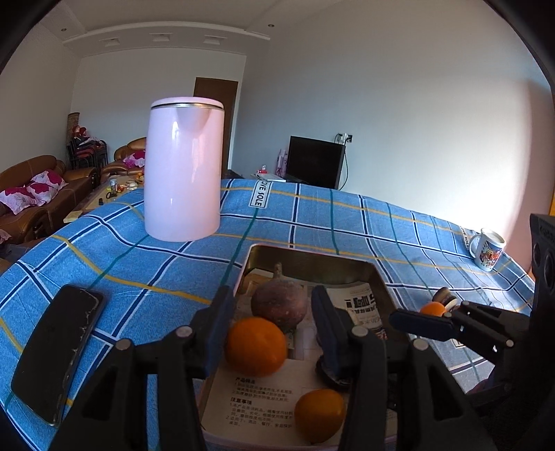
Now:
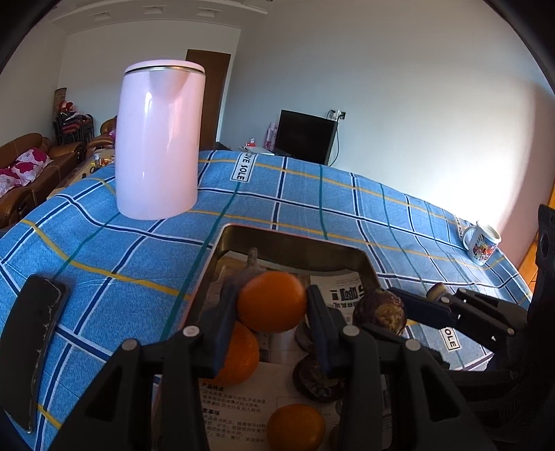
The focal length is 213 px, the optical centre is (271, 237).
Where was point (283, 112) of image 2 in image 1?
[292, 138]
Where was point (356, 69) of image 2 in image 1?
[359, 90]
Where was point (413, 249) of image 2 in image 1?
[420, 261]
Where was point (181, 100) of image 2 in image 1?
[205, 134]
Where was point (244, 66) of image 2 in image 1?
[252, 93]
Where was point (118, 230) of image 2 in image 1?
[149, 249]
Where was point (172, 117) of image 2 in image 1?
[198, 150]
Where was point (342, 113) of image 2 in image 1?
[349, 136]
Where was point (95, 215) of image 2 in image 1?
[125, 236]
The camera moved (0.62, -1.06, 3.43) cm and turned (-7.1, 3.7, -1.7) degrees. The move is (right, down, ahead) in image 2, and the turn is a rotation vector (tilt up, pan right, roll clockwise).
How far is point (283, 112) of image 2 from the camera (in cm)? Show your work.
Match in image 1: (292, 138)
Lens distortion: too large to triangulate
Depth by eye ≈ 187.0 cm
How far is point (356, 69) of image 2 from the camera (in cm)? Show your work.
Match in image 1: (359, 90)
Lens distortion: too large to triangulate
Depth by eye ≈ 123.2 cm
